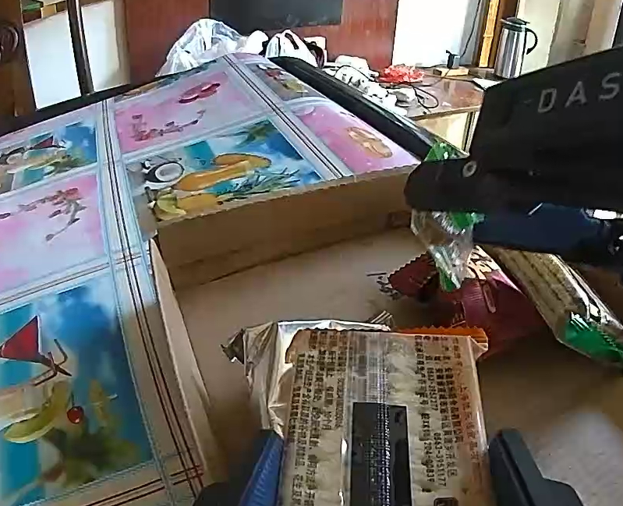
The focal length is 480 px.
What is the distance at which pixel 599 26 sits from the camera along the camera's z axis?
84.55 inches

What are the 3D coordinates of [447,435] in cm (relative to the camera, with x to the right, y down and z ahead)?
(3.2, 4.3, 10.5)

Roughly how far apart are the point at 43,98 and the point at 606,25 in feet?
8.857

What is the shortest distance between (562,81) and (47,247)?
303 millimetres

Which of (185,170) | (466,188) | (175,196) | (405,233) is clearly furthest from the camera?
(185,170)

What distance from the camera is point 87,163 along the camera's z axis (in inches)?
14.99

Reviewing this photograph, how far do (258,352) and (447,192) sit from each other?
0.087m

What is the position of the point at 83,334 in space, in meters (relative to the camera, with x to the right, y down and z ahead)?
(-0.117, 0.037, 0.222)

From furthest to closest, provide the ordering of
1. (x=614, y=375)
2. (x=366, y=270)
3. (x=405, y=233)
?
(x=405, y=233) → (x=366, y=270) → (x=614, y=375)

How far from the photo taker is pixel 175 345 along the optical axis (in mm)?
173

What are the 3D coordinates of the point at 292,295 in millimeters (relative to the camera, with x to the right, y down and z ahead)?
(-10, 21, 233)

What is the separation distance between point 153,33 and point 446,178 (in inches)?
60.53

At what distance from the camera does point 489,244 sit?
0.171 meters

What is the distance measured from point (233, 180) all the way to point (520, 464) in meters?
0.286

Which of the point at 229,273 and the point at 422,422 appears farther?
the point at 229,273

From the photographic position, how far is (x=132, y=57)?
1401mm

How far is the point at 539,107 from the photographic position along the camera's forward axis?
3.25 inches

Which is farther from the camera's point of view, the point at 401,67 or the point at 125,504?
the point at 401,67

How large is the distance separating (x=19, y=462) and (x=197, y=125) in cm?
32.1

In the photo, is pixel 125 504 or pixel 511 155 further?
pixel 125 504

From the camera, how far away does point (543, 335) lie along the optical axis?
202mm

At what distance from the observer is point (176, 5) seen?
1.381 m

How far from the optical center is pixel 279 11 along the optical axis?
5.157 ft
